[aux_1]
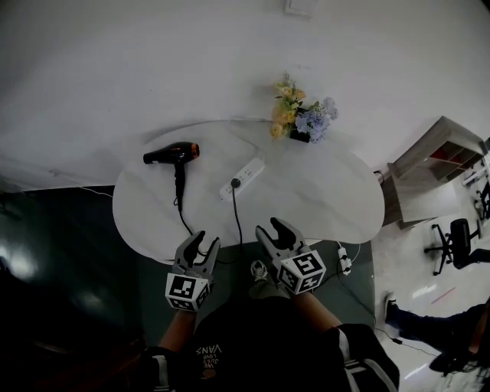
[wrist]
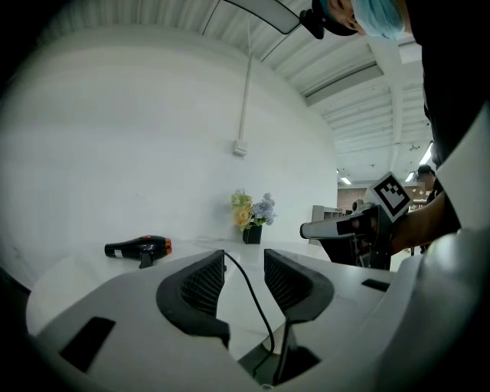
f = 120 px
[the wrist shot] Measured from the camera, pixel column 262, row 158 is 86 cm away.
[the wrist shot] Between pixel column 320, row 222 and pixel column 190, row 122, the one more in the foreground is pixel column 320, row 222.
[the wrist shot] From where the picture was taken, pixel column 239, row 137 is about 76 cm away.
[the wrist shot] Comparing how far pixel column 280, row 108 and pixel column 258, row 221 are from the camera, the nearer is pixel column 258, row 221.
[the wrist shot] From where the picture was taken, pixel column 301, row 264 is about 7 cm away.
